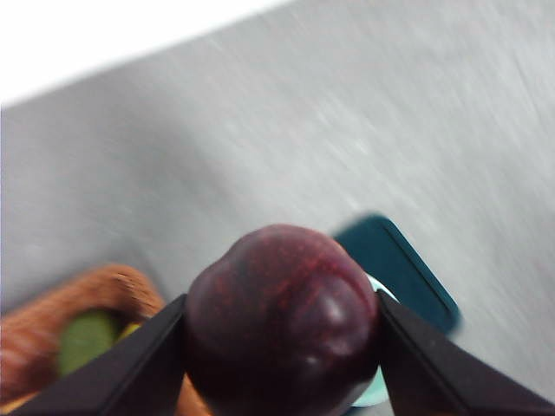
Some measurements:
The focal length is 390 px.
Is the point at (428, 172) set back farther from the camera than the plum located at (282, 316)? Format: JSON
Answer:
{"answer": true}
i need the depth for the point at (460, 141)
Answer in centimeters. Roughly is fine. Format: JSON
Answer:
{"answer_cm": 57}
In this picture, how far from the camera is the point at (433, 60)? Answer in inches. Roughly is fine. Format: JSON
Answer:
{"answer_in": 25}
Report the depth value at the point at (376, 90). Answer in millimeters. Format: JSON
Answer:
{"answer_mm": 586}
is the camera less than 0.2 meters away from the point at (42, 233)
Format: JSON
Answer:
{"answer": false}
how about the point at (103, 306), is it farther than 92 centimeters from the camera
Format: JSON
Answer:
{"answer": false}
